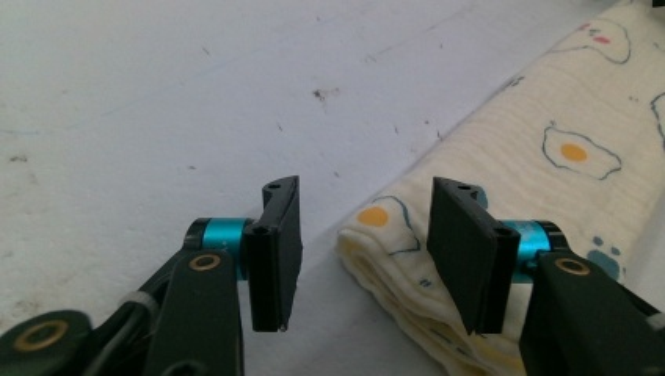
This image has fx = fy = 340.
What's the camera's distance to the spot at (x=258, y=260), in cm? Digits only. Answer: 7.1
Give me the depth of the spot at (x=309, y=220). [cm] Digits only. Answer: 12.5
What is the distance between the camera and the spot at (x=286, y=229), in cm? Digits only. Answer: 7.9
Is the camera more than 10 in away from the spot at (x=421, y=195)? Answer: no
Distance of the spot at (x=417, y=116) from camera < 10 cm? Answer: no
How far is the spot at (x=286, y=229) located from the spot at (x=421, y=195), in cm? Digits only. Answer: 4.6
